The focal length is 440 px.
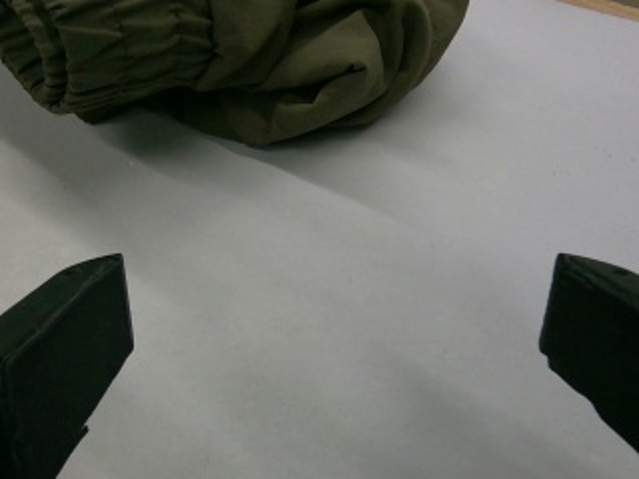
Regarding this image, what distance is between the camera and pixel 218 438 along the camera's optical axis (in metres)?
0.109

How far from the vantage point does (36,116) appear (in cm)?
18.7

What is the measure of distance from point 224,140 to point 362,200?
0.066 m

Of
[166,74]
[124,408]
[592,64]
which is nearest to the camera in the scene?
[124,408]

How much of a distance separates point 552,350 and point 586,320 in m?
0.012

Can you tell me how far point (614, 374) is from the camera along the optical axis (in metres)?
0.077

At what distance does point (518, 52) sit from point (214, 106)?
19.1cm

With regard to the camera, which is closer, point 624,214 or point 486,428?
point 486,428

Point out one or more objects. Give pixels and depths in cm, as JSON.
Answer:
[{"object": "garment", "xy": [254, 50], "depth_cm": 14.2}]

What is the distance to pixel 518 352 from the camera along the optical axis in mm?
134

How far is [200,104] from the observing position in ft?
0.605

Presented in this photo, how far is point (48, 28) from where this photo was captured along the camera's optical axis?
103 millimetres

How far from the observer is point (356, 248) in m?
0.154

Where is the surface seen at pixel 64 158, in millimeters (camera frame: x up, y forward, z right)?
(33, 171, -104)

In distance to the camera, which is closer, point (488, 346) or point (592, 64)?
point (488, 346)

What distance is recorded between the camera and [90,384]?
0.239ft

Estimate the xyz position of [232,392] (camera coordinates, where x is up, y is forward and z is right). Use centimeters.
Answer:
(-4.2, 11.7, -2.4)

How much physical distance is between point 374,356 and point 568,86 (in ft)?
0.668
